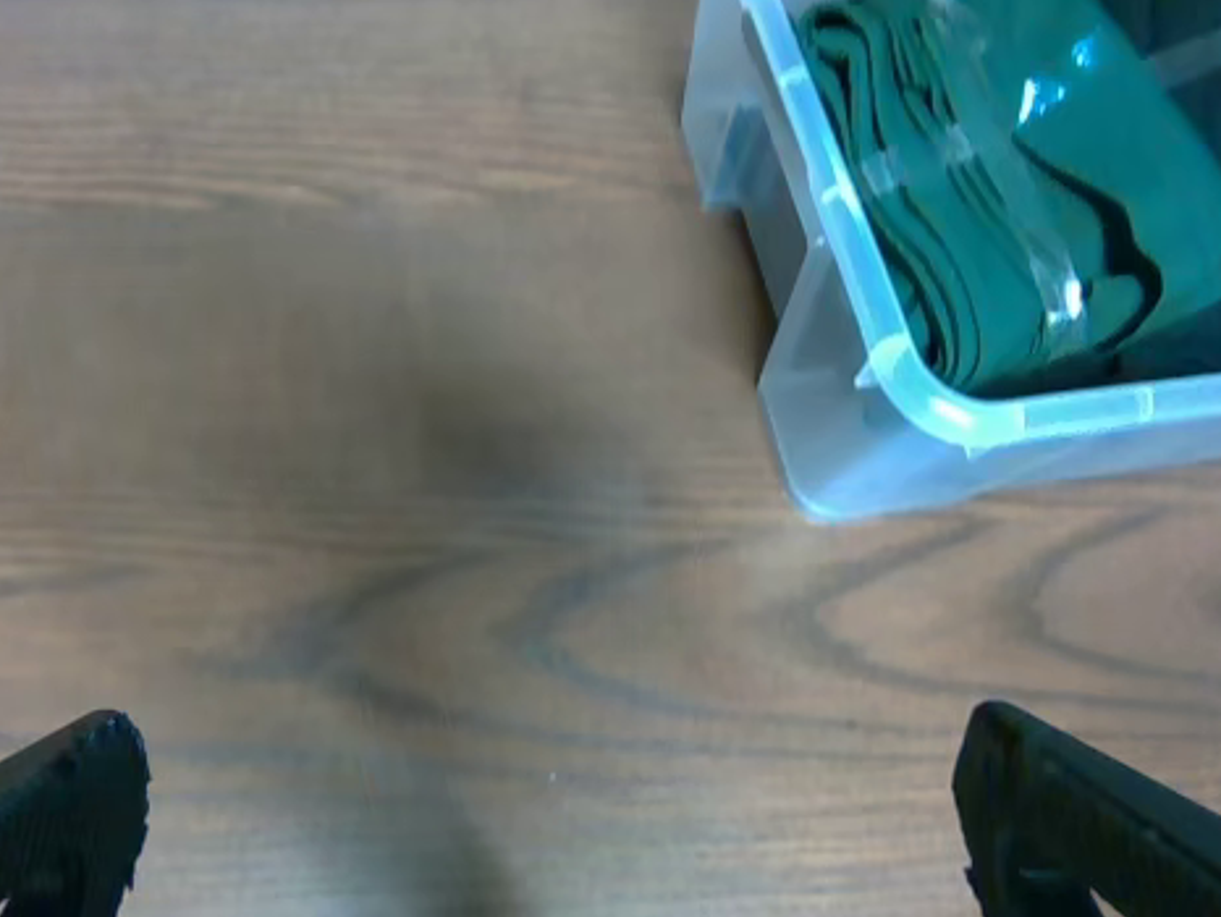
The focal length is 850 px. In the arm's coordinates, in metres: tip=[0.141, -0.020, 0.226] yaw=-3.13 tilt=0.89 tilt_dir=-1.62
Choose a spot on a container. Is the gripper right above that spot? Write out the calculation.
Container: at (913, 436)
Where the gripper would land: (479, 811)
Error right in the image ≈ 0.125 m
Error up in the image ≈ 0.104 m
Image right, in the arm's axes = (cos(yaw), sin(yaw)) = (cos(-3.13), sin(-3.13)) = (-1.000, -0.012)
Image up, in the arm's axes = (-sin(yaw), cos(yaw)) = (0.012, -1.000)
Move = error right × image right + error up × image up = 0.125 × (-1.000, -0.012) + 0.104 × (0.012, -1.000) = (-0.124, -0.105) m
New position = tip + move = (0.141, -0.020) + (-0.124, -0.105) = (0.017, -0.125) m
Distance to move = √((-0.124)² + (-0.105)²) = 0.162 m
Lined up (within 0.02 m)? 0.162 ≥ 0.02, so no
